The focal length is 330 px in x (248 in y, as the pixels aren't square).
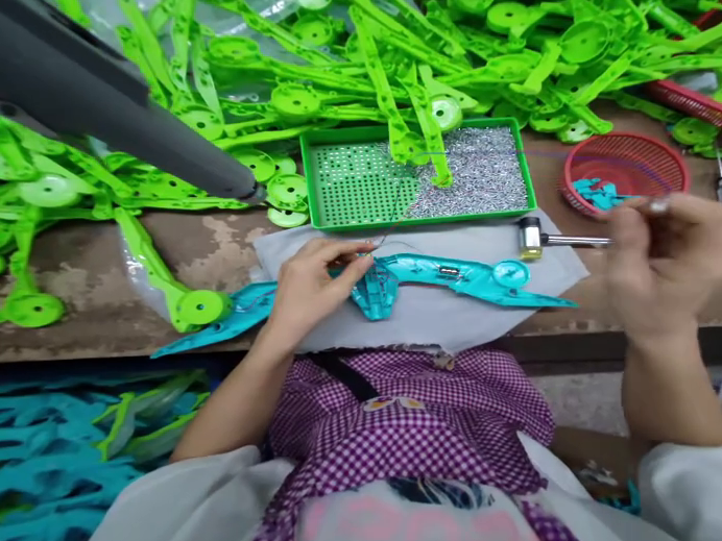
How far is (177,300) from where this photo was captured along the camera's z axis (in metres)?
0.383

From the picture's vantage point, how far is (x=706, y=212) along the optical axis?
13.1cm

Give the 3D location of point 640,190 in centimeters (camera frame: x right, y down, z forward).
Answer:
(34.0, -13.0, 34.8)

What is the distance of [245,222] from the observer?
41.3 cm

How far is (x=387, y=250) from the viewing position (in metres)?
0.377

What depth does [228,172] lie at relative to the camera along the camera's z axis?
226 mm

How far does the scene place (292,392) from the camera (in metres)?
0.442

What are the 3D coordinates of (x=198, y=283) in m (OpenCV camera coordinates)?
(-0.176, 0.019, 0.412)

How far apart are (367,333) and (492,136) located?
330mm

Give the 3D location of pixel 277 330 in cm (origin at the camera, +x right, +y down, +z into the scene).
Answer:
(-6.7, 6.8, 30.5)

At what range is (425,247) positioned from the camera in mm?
373

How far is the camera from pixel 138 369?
2.700 ft

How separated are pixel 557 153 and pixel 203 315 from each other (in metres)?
0.476

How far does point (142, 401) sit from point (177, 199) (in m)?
0.681

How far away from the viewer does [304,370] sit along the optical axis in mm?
488

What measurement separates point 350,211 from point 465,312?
200 millimetres

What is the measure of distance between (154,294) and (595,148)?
547mm

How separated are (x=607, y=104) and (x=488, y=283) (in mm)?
355
